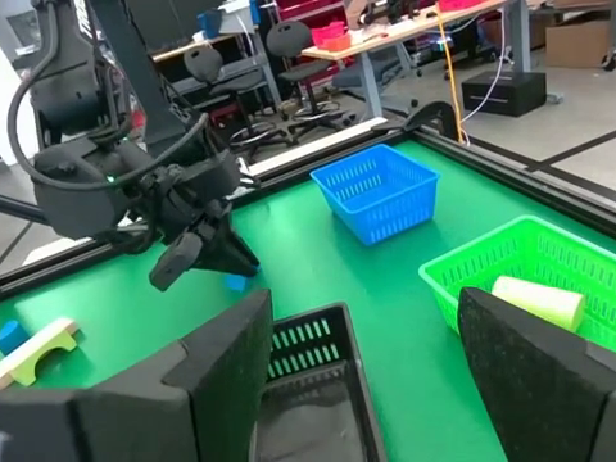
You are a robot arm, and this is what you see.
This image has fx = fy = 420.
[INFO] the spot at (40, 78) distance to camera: 38.3 centimetres
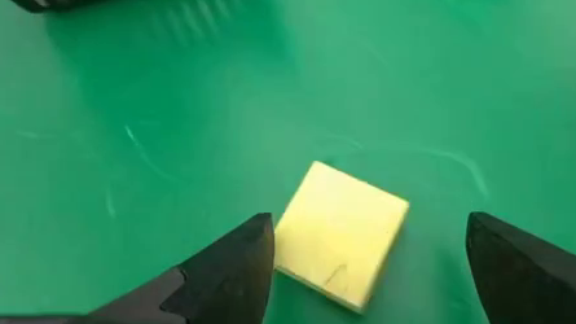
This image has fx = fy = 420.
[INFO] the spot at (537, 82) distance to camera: 13.1 centimetres
